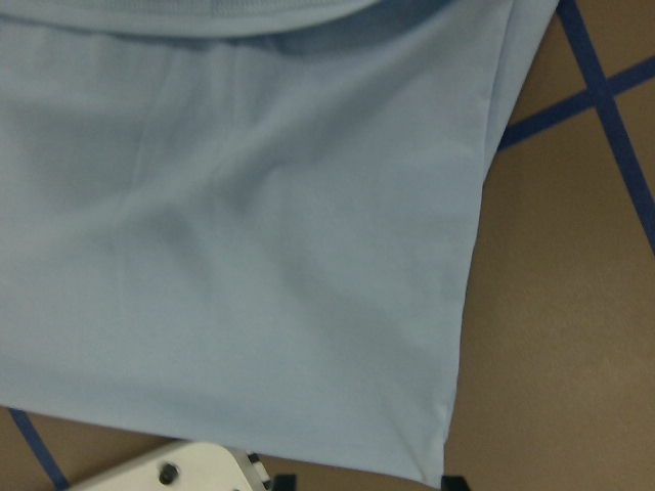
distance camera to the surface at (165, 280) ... 285 millimeters.
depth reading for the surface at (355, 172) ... 268 millimeters.
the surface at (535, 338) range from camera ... 271 millimeters.
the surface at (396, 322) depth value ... 275 millimeters.
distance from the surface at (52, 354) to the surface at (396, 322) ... 214 millimeters.
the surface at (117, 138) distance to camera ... 277 millimeters.
